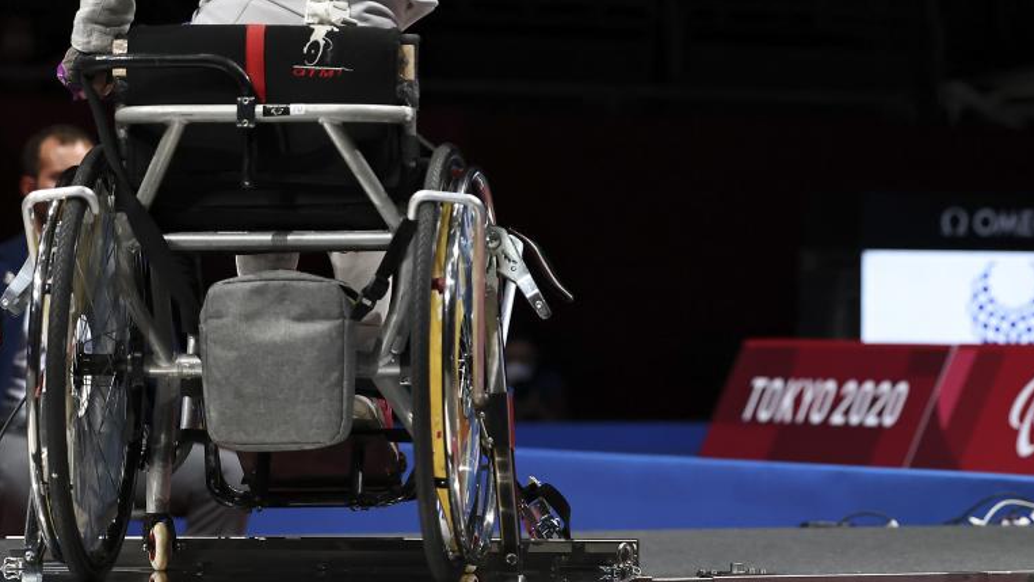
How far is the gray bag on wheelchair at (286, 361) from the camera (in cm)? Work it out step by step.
Edge pixels: (274, 270), (274, 452)
Actual size ≈ 19.9 cm
Size in the image = 452 - 270 = 182 px
Focal length ≈ 3950 px
Depth = focal length * actual size / size in the image = 3950 * 19.9 / 182 = 431.9 cm
